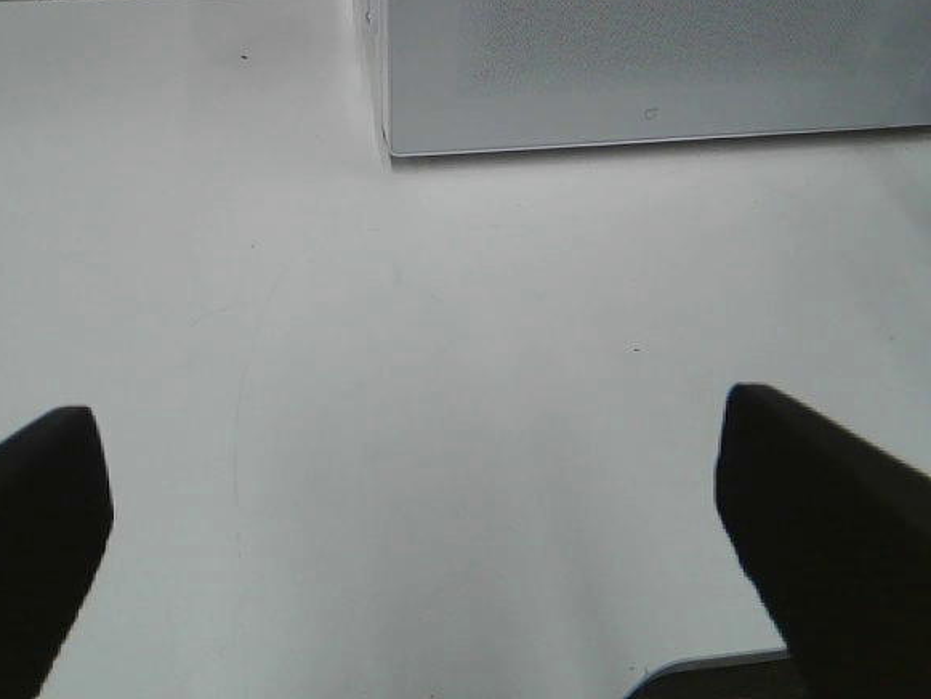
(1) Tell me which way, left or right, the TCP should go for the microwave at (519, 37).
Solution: Right
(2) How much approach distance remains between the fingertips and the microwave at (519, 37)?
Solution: About 378 mm
